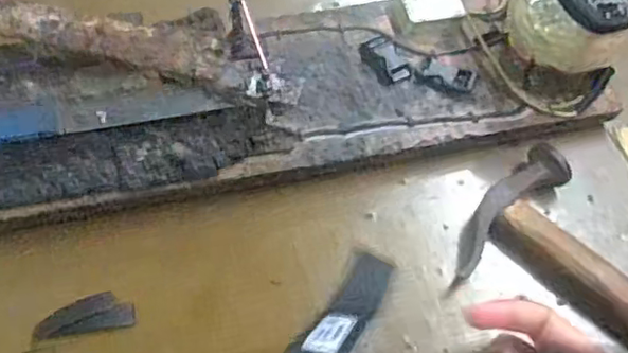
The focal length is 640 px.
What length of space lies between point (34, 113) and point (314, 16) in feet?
0.799

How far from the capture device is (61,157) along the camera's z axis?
1.433 ft

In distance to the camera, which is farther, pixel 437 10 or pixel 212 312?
pixel 437 10

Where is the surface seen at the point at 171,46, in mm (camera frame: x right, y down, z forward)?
(-104, -94, 448)

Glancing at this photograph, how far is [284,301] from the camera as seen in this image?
1.482 ft

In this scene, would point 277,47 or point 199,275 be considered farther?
point 277,47

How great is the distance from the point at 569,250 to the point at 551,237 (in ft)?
0.043

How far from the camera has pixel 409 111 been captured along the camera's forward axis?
49.9 centimetres

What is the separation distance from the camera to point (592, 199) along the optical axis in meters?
0.503

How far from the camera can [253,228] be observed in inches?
18.79

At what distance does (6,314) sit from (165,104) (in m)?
0.177

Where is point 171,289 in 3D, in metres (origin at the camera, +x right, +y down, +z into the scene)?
(-0.100, 0.077, 0.443)

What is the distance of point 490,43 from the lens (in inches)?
20.89

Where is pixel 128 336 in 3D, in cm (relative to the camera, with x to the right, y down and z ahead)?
(-12.5, 10.5, 42.8)

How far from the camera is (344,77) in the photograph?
1.679 feet

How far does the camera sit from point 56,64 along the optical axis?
1.534 feet

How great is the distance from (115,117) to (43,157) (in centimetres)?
5.7

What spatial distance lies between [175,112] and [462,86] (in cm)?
22.1

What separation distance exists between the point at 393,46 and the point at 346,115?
0.076 m

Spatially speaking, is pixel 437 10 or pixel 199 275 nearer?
pixel 199 275

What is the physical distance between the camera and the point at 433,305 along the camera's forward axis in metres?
0.454
